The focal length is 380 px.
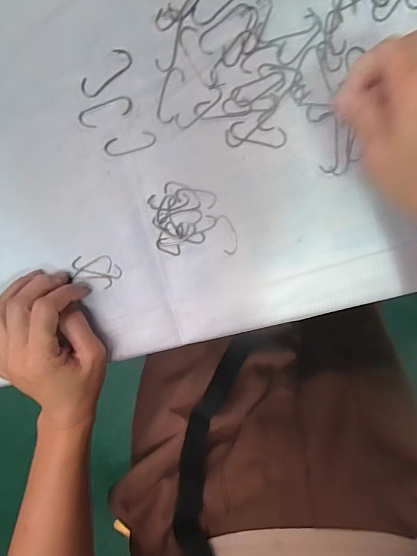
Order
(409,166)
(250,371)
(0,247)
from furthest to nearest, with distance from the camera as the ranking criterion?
1. (250,371)
2. (0,247)
3. (409,166)

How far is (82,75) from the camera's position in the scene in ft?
0.956

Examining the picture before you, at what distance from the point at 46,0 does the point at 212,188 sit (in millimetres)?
183

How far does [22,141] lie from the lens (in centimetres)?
29.6

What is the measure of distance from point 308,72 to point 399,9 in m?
0.077

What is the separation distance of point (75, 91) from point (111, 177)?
6.8cm

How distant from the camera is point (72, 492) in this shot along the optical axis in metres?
0.308

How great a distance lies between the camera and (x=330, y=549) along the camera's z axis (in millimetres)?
283

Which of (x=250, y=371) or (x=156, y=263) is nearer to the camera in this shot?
(x=156, y=263)

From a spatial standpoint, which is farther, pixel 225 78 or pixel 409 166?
pixel 225 78

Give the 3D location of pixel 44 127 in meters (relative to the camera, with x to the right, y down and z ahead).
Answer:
(-0.126, -0.116, 0.295)

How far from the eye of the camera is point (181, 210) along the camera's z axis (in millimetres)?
309

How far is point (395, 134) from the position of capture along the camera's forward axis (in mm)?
199

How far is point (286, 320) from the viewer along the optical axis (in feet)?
1.046

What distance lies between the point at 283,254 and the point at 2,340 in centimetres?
22.8

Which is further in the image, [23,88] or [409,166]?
[23,88]

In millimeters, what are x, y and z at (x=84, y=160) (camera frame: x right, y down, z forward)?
(-99, -93, 304)

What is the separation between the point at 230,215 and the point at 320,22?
0.155m

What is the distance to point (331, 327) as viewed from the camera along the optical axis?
51.4 centimetres

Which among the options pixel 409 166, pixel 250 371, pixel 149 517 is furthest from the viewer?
pixel 250 371

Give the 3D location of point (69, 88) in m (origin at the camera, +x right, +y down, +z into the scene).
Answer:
(-0.106, -0.145, 0.292)

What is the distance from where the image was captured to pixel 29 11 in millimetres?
282

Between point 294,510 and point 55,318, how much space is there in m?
0.237
